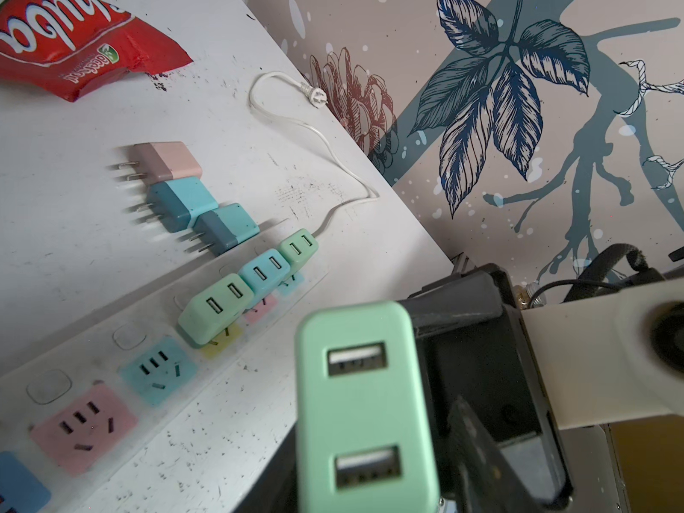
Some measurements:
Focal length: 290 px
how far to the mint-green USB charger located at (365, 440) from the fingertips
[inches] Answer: 1.7 in
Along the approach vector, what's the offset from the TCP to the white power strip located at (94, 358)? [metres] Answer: 0.077 m
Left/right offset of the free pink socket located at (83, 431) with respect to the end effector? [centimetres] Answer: 17.4 cm to the left
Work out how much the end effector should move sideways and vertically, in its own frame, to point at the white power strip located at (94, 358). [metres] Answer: 0.184 m to the left / 0.053 m down
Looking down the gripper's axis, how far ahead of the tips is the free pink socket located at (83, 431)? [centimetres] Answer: 4.6 cm
